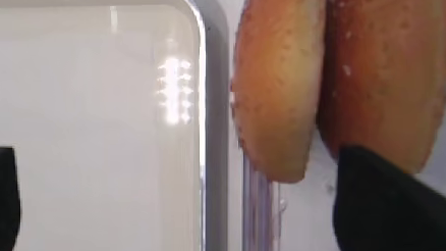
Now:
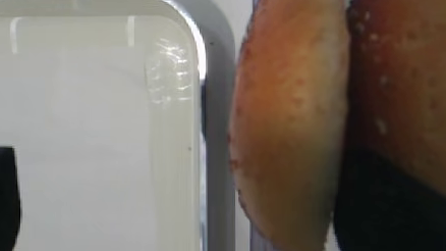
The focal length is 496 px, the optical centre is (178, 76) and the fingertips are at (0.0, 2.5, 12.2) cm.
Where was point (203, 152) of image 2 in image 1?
[202, 120]
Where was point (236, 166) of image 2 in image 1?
[238, 106]
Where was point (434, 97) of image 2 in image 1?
[386, 42]
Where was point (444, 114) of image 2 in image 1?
[393, 55]
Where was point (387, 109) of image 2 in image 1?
[351, 57]
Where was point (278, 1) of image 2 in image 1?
out of view
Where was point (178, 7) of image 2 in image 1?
out of view
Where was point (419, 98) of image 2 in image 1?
[374, 44]
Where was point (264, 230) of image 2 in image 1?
[258, 158]
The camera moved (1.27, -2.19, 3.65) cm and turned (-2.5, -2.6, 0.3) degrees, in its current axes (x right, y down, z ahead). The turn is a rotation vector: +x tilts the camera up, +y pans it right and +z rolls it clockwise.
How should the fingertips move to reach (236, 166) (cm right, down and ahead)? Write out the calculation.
In image 1: (238, 106)
Lens distortion: small
Without the rotation = (238, 106) rotated by (2.5, 2.6, -0.3) degrees = (261, 84)
Shift in y = 84 - 166 = -82 px
Pixels from centre = 84 - 76 = 8 px
Depth = (focal length · move down - pixels from centre · move ahead) / shift = (496 · (-2.19) - 8 · 3.65) / (-82) = (-1086.24 - 29.2) / (-82) = -1115.44 / (-82) = 13.6 cm
Right of the camera = (x - centre x) · depth / focal length = (236 - 178) · 13.6 / 496 = 1.6 cm
Down from the camera = (y - centre y) · depth / focal length = (166 - 76) · 13.6 / 496 = 2.5 cm
From the fingertips = (right, down, depth) - fingertips = (1.6, 2.5, 13.6) - (0.0, 2.5, 12.2) = (1.6, 0.0, 1.4) cm
Between the fingers? maybe
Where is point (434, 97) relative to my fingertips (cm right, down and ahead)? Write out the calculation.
In image 1: (386, 42)
Lens distortion: small
Without the rotation = (386, 42) rotated by (2.5, 2.6, -0.3) degrees = (414, 18)
Shift in y = 18 - 97 = -79 px
Pixels from centre = 18 - 76 = -58 px
Depth = (focal length · move down - pixels from centre · move ahead) / shift = (496 · (-2.19) - (-58) · 3.65) / (-79) = (-1086.24 - (-211.7)) / (-79) = -874.54 / (-79) = 11.1 cm
Right of the camera = (x - centre x) · depth / focal length = (434 - 178) · 11.1 / 496 = 5.7 cm
Down from the camera = (y - centre y) · depth / focal length = (97 - 76) · 11.1 / 496 = 0.5 cm
From the fingertips = (right, down, depth) - fingertips = (5.7, 0.5, 11.1) - (0.0, 2.5, 12.2) = (5.7, -2.0, -1.1) cm
Between the fingers? no
